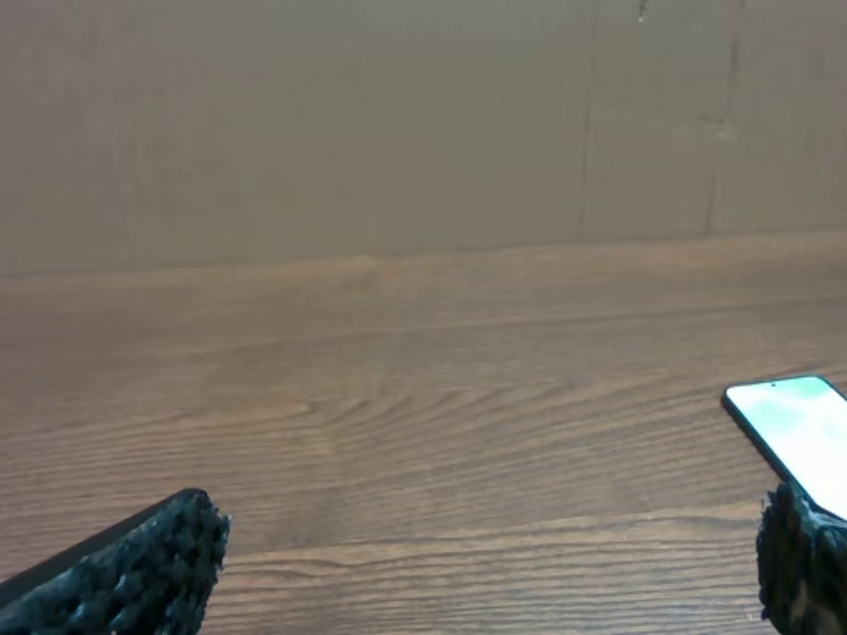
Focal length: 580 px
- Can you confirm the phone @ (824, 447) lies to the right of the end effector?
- Yes
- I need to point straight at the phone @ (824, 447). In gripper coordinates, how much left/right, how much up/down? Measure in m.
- Right: 0.192 meters / down: 0.144 meters
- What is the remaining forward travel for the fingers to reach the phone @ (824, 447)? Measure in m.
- 0.198 meters
